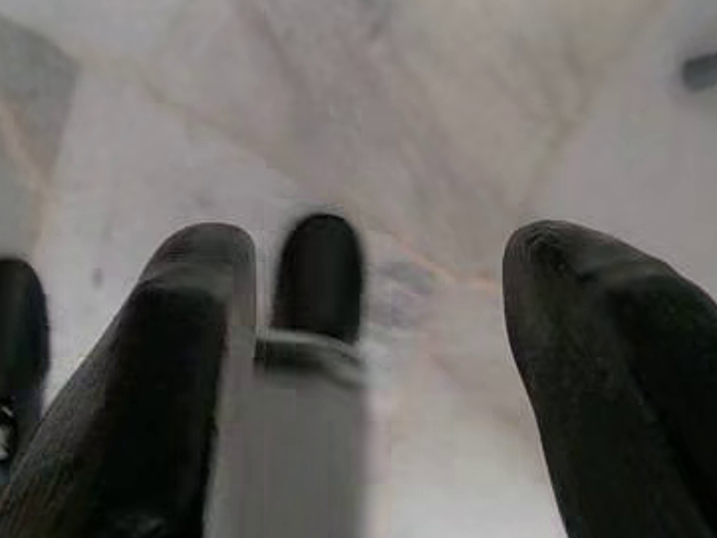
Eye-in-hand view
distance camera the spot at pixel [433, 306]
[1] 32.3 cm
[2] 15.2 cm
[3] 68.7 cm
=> [3]
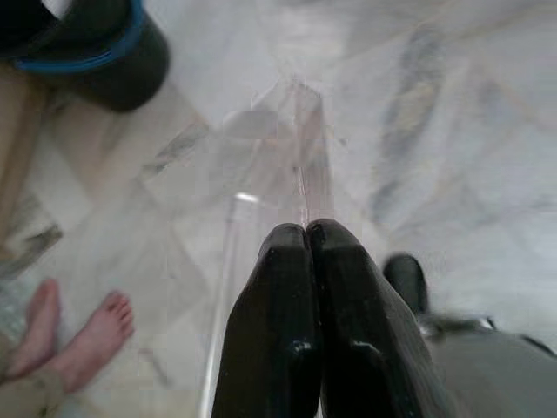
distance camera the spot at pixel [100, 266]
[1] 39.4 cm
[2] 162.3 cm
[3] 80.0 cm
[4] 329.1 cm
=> [3]
